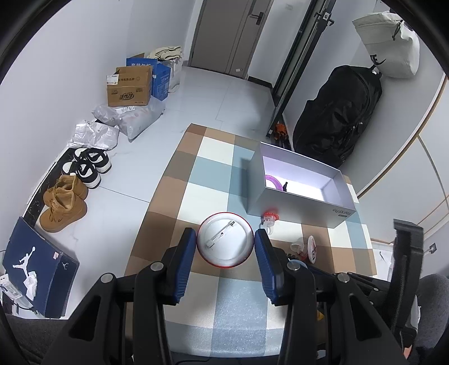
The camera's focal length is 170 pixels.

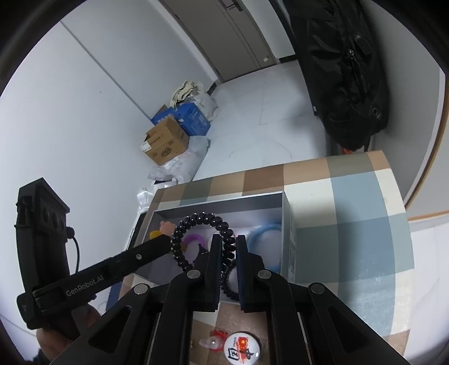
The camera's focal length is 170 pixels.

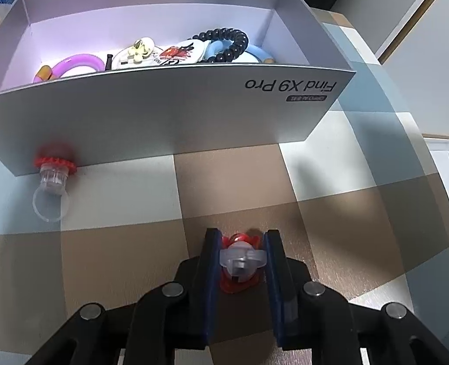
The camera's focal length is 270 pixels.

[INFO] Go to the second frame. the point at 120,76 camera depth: 882 millimetres
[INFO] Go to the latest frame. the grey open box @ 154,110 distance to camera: 107 millimetres
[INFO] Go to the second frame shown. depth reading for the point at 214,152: 1132 millimetres
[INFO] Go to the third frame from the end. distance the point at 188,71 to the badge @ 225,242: 2363 millimetres
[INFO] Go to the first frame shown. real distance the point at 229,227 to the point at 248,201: 135 millimetres
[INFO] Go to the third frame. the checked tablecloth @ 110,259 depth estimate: 115 millimetres
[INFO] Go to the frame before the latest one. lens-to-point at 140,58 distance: 1016 millimetres
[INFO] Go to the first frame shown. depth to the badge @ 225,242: 120 millimetres
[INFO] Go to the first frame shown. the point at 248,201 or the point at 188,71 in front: The point at 248,201
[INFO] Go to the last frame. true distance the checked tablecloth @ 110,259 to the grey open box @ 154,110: 71 millimetres
